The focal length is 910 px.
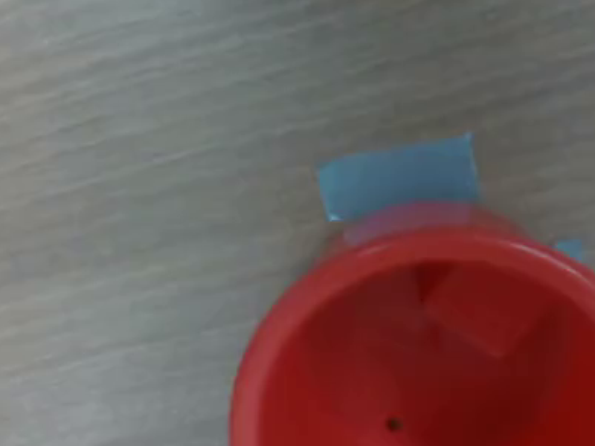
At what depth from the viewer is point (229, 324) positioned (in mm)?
273

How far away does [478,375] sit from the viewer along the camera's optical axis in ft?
0.869

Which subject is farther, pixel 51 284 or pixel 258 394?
pixel 51 284

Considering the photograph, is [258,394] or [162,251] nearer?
[258,394]

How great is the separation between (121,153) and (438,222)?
0.099m

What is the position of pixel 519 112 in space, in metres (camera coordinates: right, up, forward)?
(0.061, 0.030, 0.251)

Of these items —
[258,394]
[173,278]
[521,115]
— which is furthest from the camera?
[173,278]

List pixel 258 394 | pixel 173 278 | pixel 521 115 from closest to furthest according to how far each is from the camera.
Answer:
1. pixel 258 394
2. pixel 521 115
3. pixel 173 278

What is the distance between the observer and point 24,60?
0.260 m

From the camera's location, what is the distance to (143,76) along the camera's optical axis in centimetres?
25.8

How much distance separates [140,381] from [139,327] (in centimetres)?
1.8

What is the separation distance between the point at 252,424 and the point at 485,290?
8.4 centimetres

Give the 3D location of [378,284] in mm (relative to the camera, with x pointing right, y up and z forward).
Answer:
(23, -18, 261)

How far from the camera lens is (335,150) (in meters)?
0.258

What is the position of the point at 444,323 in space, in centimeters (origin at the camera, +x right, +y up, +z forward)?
(4.2, -2.9, 25.9)

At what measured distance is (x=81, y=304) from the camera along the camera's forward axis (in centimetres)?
27.6

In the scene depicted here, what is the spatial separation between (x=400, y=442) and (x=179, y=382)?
0.070 m

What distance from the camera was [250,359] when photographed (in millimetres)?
198

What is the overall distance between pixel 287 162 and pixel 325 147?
11 mm

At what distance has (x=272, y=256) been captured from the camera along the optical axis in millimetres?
266

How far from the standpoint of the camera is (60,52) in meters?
0.258

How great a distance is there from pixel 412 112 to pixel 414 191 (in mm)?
22

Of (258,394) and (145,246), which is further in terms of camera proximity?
(145,246)
